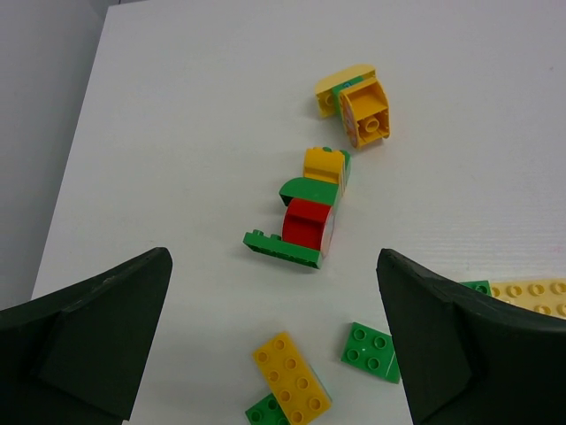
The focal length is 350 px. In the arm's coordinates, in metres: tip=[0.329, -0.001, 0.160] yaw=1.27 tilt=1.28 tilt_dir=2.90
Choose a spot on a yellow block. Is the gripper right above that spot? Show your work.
Yellow block: at (302, 396)
Where the gripper would land: (313, 307)
Offset right in the picture ≈ -0.007 m
Offset up in the picture ≈ -0.067 m
Picture right, in the arm's axes = (cos(yaw), sin(yaw)) = (cos(1.27), sin(1.27)) = (0.296, 0.955)
Picture up, in the arm's axes = (-sin(yaw), cos(yaw)) = (-0.955, 0.296)
Move = offset right × picture right + offset up × picture up = -0.007 × (0.296, 0.955) + (-0.067) × (-0.955, 0.296) = (0.062, -0.027) m
Goal = tip + move = (0.329, -0.001) + (0.062, -0.027) = (0.391, -0.028) m
Length of the move = √(0.062² + (-0.027)²) = 0.068 m
Lined up (within 0.02 m)? 0.068 ≥ 0.02, so no
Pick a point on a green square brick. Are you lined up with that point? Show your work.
Green square brick: at (368, 350)
Where the gripper would land: (313, 307)
Offset right in the picture ≈ 0.044 m
Offset up in the picture ≈ -0.036 m
Picture right, in the arm's axes = (cos(yaw), sin(yaw)) = (cos(1.27), sin(1.27)) = (0.296, 0.955)
Picture up, in the arm's axes = (-sin(yaw), cos(yaw)) = (-0.955, 0.296)
Move = offset right × picture right + offset up × picture up = 0.044 × (0.296, 0.955) + (-0.036) × (-0.955, 0.296) = (0.047, 0.031) m
Goal = tip + move = (0.329, -0.001) + (0.047, 0.031) = (0.376, 0.030) m
Length of the move = √(0.047² + 0.031²) = 0.056 m
Lined up (within 0.02 m)? 0.056 ≥ 0.02, so no
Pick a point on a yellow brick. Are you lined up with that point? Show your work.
Yellow brick: at (323, 88)
Where the gripper would land: (313, 307)
Offset right in the picture ≈ 0.020 m
Offset up in the picture ≈ 0.201 m
Picture right, in the arm's axes = (cos(yaw), sin(yaw)) = (cos(1.27), sin(1.27)) = (0.296, 0.955)
Picture up, in the arm's axes = (-sin(yaw), cos(yaw)) = (-0.955, 0.296)
Move = offset right × picture right + offset up × picture up = 0.020 × (0.296, 0.955) + 0.201 × (-0.955, 0.296) = (-0.186, 0.079) m
Goal = tip + move = (0.329, -0.001) + (-0.186, 0.079) = (0.143, 0.078) m
Length of the move = √((-0.186)² + 0.079²) = 0.202 m
Lined up (within 0.02 m)? 0.202 ≥ 0.02, so no
